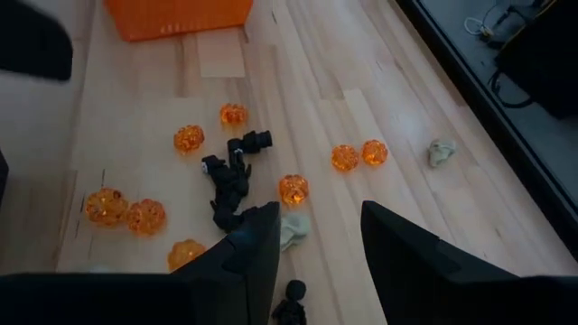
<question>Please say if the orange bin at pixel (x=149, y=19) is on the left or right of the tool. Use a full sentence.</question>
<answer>To line up with the orange bin at pixel (x=149, y=19), the gripper must shift left.</answer>
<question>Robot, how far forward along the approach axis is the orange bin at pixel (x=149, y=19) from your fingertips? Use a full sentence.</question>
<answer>The axial distance from the jaws to the orange bin at pixel (x=149, y=19) is 195 millimetres.</answer>
